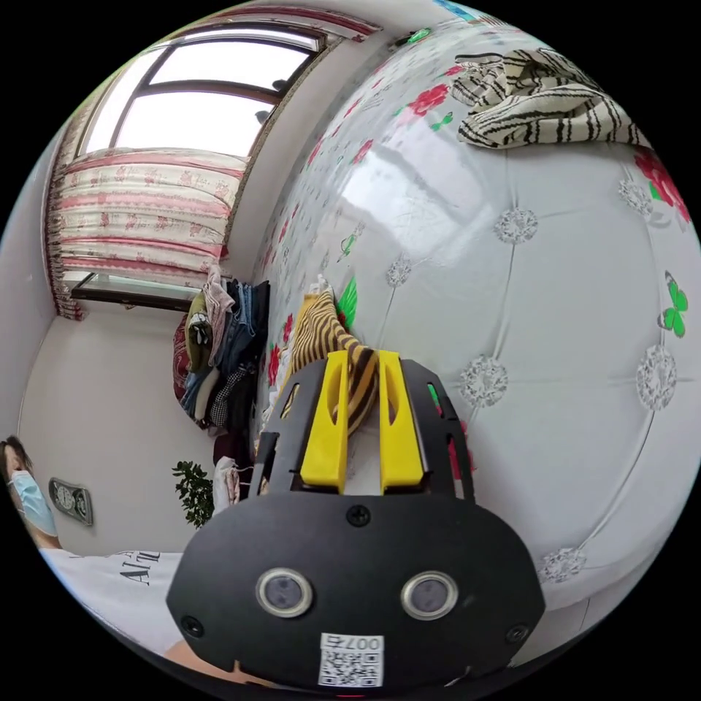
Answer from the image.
Depth check: which is nearer the camera, the spot at pixel x=250, y=407 or the spot at pixel x=198, y=267? Answer: The spot at pixel x=250, y=407
Can you tell how far the spot at pixel x=182, y=310 is from the camera? Answer: 1.81 metres
Give the 3D distance separating the spot at pixel x=268, y=368 and the spot at pixel x=198, y=267. Answer: 1.96 metres
Please tell me the depth of the spot at pixel x=266, y=218 as seen from the camera. Answer: 1.90 metres
What's the as-the-crow-flies distance from the spot at pixel x=250, y=407 to the spot at pixel x=266, y=218? Answer: 2.02 metres
